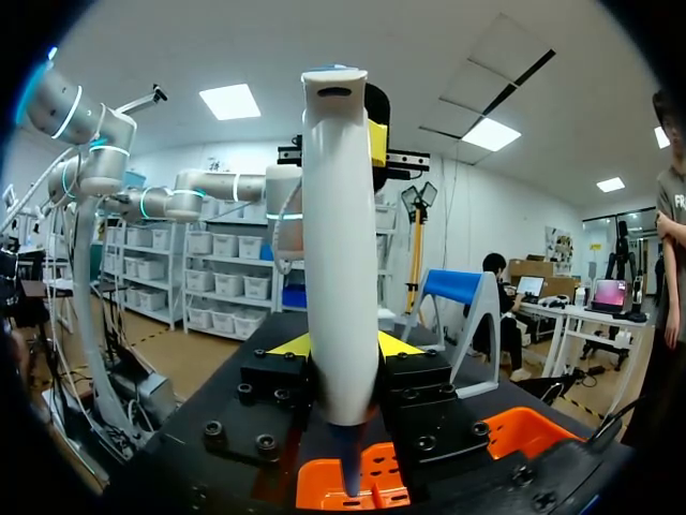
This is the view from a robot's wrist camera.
> What's the z-distance of the spot at (276, 91) from the camera (cm)?
About 179 cm.
> What's the distance to the spot at (196, 351) from the camera position (cm)?
About 174 cm.
> What's the distance to the spot at (271, 84) from the camera position (cm)?
About 166 cm.
> Camera-wise, the spot at (416, 306) or the spot at (170, 247), which is closer?
The spot at (416, 306).
> Give me the depth of the spot at (220, 136). Use cm.
About 260 cm.
> Report the depth value at the spot at (258, 295). Use cm.
About 225 cm.
> How far are the spot at (271, 84) and the spot at (258, 295) from each other (cm)?
About 218 cm.
> Please compute the straight-line distance between the spot at (170, 247) and the spot at (196, 351). Use cm.
About 123 cm.
